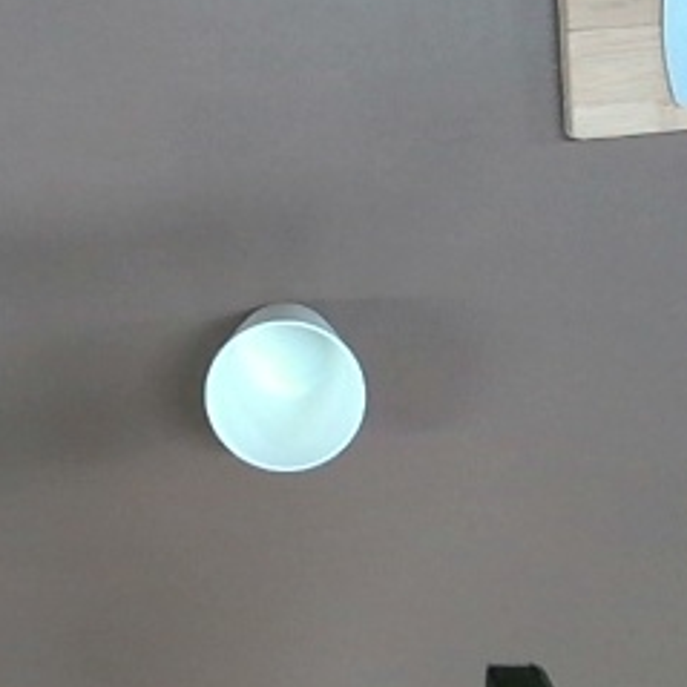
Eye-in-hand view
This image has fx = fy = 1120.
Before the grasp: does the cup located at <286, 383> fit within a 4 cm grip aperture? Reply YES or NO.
NO
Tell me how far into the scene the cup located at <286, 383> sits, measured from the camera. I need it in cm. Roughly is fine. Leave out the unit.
56
